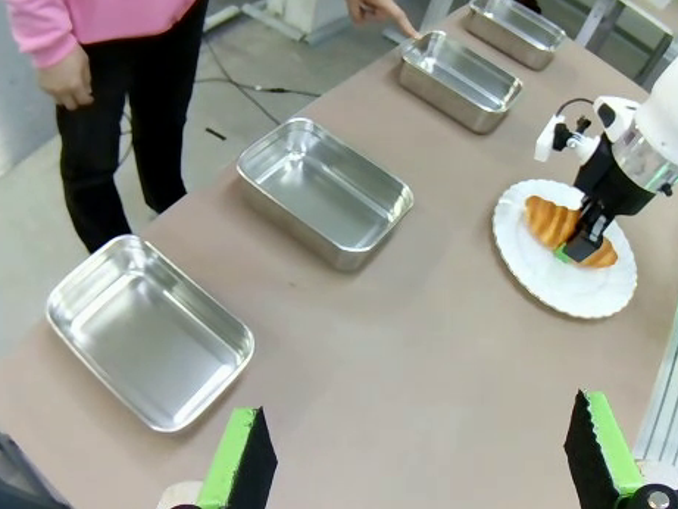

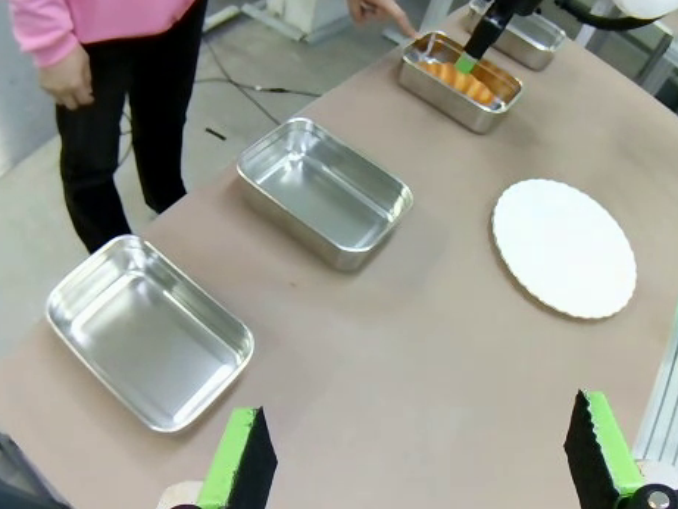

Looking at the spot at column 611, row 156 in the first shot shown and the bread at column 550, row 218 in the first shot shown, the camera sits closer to the spot at column 611, row 156 in the first shot shown.
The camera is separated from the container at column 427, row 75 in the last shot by 29.7 inches.
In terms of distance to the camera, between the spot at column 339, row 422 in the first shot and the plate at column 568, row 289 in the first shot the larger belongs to the plate at column 568, row 289 in the first shot.
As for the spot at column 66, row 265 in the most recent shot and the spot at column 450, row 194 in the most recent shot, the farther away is the spot at column 66, row 265 in the most recent shot.
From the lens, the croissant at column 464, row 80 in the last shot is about 31.1 inches away.
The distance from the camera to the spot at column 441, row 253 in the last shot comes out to 25.3 inches.
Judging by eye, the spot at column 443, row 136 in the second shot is 30.2 inches from the camera.
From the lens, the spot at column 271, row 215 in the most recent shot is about 23.4 inches away.
